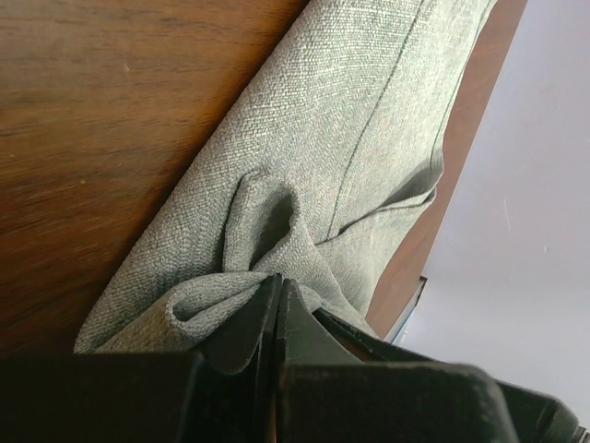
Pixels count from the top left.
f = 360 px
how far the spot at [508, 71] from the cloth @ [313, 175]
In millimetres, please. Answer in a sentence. The cloth @ [313, 175] lies at a distance from the spot at [508, 71] of about 561 millimetres.
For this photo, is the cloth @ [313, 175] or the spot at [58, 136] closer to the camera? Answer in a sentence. Of the two, the cloth @ [313, 175] and the spot at [58, 136], the one nearest the camera is the spot at [58, 136].
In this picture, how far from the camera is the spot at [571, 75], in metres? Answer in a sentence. Relative to the camera, the spot at [571, 75] sits at a depth of 0.513 metres.
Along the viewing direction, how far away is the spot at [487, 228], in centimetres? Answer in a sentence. The depth of the spot at [487, 228] is 65.8 centimetres.
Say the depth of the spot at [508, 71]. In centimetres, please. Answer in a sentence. The range from the camera to the spot at [508, 71] is 55.3 centimetres.
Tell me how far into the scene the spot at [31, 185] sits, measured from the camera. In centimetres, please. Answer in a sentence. In this image, the depth of the spot at [31, 185] is roughly 6.6 centimetres.
